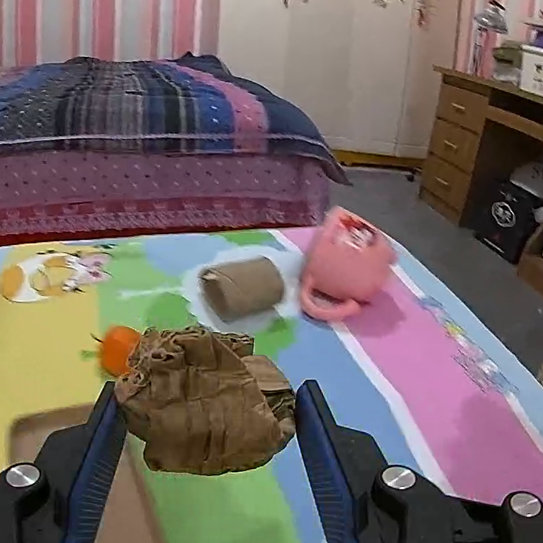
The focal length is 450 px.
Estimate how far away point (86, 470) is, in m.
0.079
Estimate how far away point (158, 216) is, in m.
1.111
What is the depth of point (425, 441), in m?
0.260
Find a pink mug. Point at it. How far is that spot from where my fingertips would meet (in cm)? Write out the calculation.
Where the fingertips would meet: pixel (207, 399), depth ≈ 13.1 cm
Pink mug: pixel (351, 256), depth ≈ 36.0 cm
Forward = object depth - fingertip depth = 36.0 - 13.1 = 22.9 cm
Right of the fingertips ≈ 11.9 cm
Down from the fingertips ≈ -5.8 cm
Straight-line distance = √(forward² + right² + down²) = √(22.9² + 11.9² + (-5.8)²) = 26.5 cm
